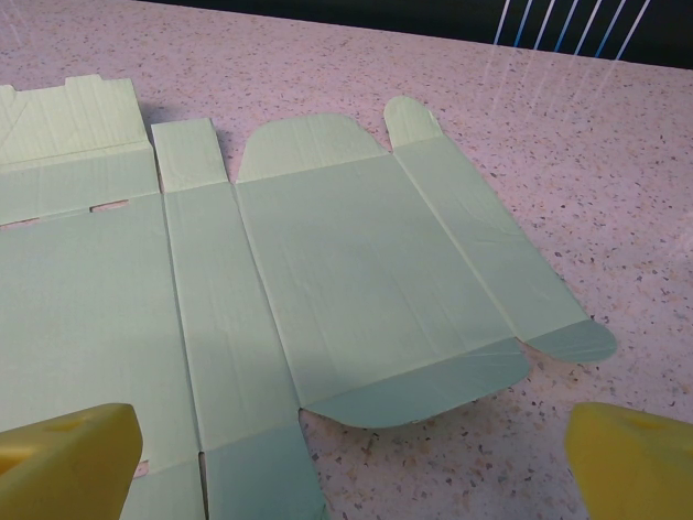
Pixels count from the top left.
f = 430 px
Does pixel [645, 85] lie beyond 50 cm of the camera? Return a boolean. False
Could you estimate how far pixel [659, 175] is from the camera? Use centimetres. About 27.4 cm.
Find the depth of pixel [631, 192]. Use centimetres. Looks like 26.2 cm.
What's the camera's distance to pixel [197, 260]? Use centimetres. Close to 21.4 cm.
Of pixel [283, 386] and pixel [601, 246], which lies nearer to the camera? Pixel [283, 386], it seems.
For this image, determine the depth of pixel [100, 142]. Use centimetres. It's 26.2 cm away.
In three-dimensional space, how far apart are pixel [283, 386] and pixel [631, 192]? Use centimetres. It comes to 23.7 cm.
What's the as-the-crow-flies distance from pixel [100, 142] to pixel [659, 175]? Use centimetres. approx 35.1 cm
